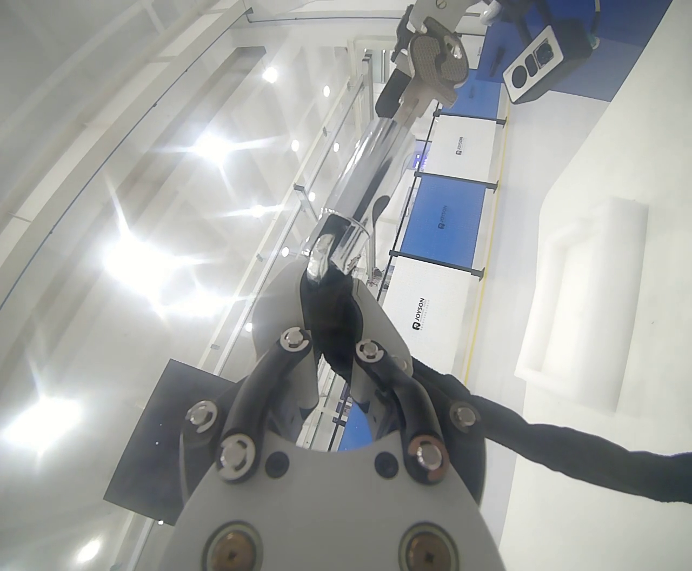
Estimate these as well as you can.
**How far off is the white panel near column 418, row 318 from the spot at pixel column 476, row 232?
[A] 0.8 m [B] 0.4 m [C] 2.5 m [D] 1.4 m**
D

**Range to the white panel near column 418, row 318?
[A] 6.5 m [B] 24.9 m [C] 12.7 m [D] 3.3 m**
D

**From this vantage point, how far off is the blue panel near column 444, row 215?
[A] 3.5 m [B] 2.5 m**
A

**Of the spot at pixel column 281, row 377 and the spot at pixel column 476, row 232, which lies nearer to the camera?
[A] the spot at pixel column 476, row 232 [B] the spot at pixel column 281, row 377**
B

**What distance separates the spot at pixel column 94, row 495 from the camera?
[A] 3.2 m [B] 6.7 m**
A

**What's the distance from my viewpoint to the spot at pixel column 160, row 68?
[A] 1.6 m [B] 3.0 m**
B

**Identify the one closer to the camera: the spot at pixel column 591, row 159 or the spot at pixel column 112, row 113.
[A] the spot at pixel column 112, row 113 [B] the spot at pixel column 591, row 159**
B

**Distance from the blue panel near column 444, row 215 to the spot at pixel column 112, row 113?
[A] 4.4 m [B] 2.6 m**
A

